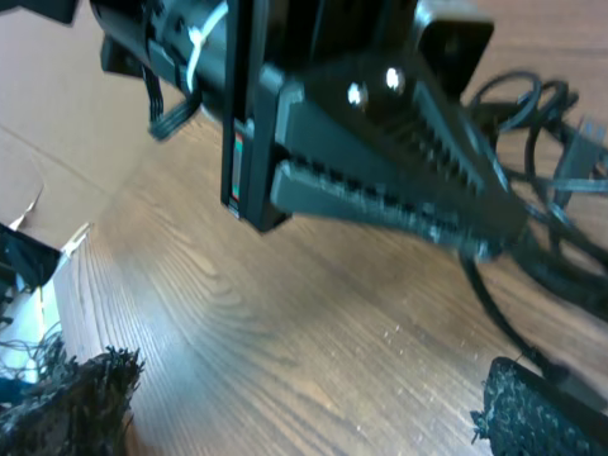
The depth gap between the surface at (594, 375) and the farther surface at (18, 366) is 250.4 cm.
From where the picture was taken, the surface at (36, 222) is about 78.9 cm away.
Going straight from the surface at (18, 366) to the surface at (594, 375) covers 334.8 cm.
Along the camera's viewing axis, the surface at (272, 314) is 41.7 cm out.
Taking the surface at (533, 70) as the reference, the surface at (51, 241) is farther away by 44.9 cm.
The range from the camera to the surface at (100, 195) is 84.0 cm.
